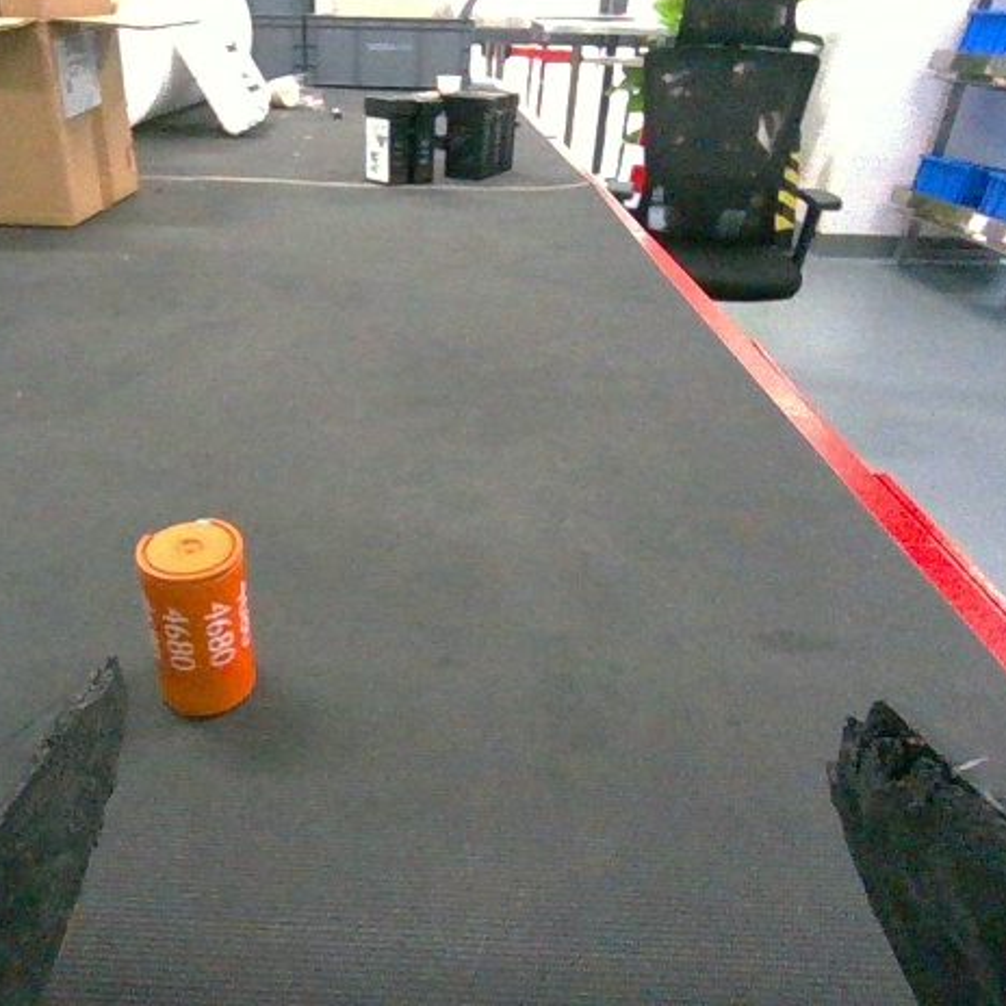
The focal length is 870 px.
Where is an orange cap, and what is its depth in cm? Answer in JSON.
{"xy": [198, 618], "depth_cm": 36.6}
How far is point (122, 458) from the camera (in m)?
0.615
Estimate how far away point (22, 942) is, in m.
0.082
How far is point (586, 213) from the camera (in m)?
1.304
